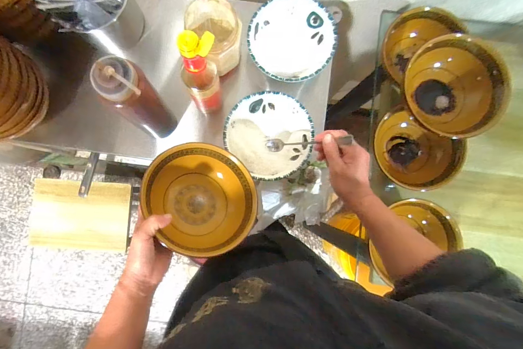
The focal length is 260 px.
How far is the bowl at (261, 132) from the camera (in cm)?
53.3
